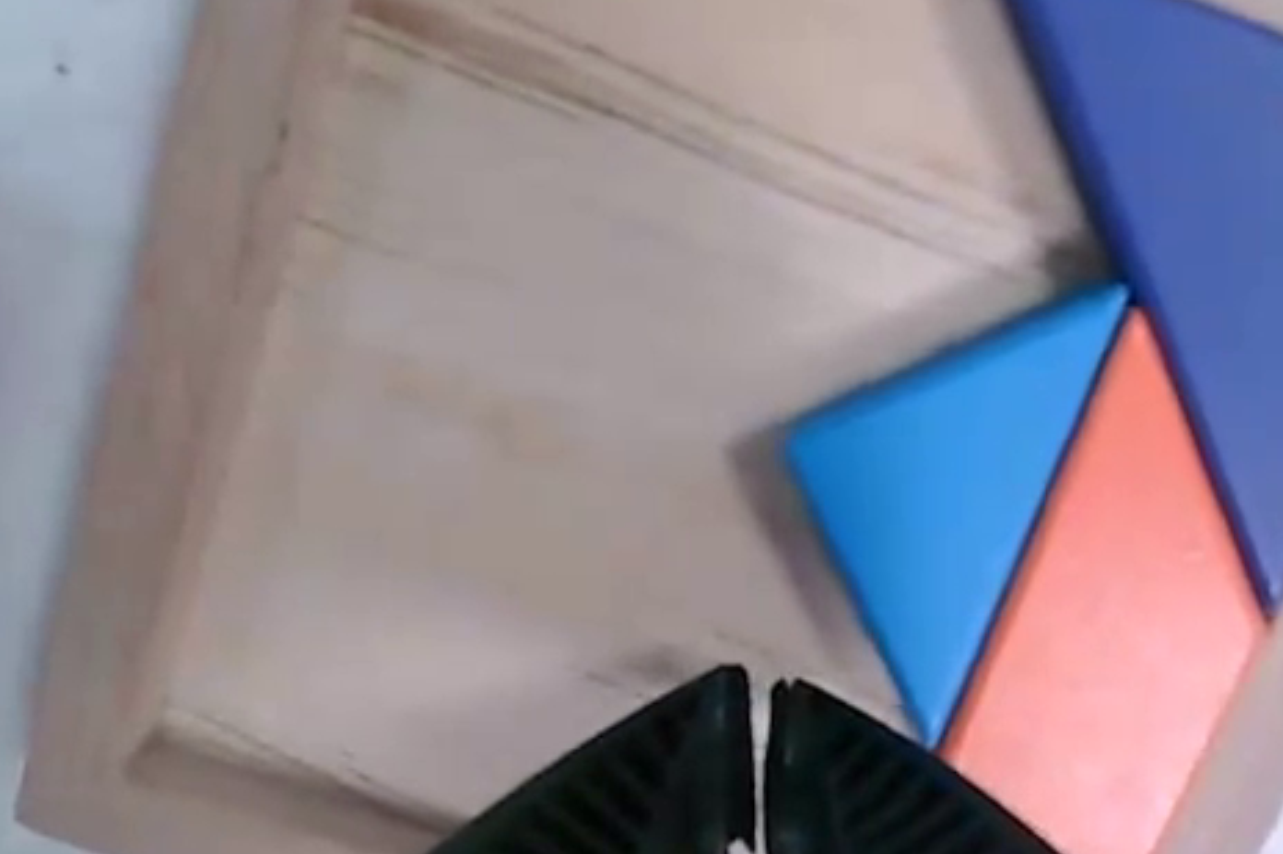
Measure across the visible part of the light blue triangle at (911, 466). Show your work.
True size ≈ 2.3 cm
Endpoints: (801, 420), (1032, 518)
Apparent size = √((1032 − 801)² + (518 − 420)²) = 251 px
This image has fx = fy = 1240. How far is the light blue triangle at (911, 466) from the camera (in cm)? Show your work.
Depth = focal length × true size ÷ apparent size = 1240 × 2.3 ÷ 251 = 11.4 cm
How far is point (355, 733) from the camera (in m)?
0.13
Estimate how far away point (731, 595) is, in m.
0.12
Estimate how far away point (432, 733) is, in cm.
12.9
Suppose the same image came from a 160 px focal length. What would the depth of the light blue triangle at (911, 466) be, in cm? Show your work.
Depth = focal length × true size ÷ apparent size = 160 × 2.3 ÷ 251 = 1.5 cm
